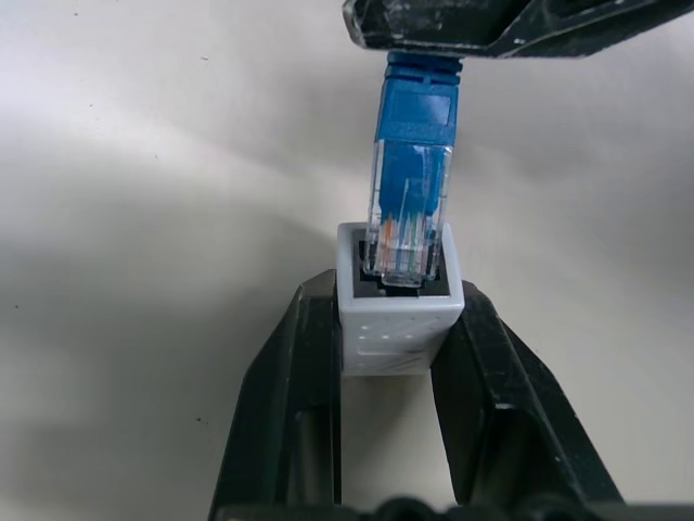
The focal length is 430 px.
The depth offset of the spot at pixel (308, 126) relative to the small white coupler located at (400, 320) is 4.7 centimeters.
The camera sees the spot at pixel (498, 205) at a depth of 12.1 centimeters.
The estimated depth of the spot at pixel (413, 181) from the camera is 7.0 centimeters.
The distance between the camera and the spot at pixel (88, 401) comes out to 9.1 centimeters.
